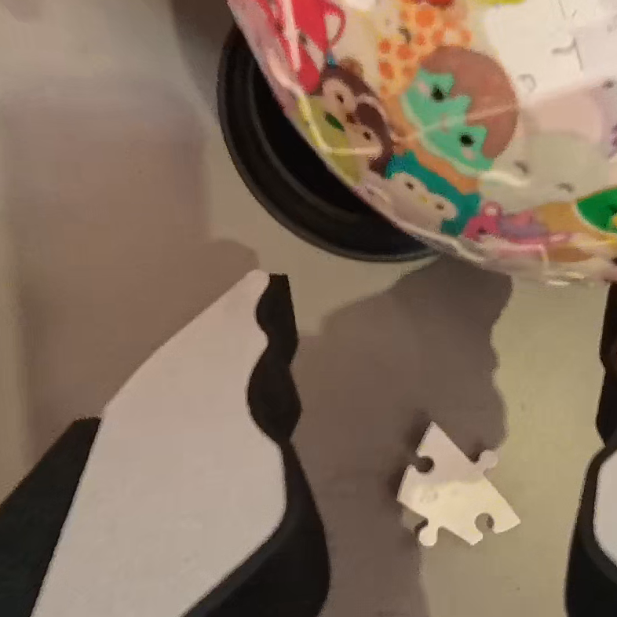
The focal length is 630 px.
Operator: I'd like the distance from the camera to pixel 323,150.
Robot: 10.1 cm
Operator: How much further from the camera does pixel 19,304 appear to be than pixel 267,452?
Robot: 11.0 cm
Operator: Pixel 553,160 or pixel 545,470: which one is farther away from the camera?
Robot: Pixel 545,470
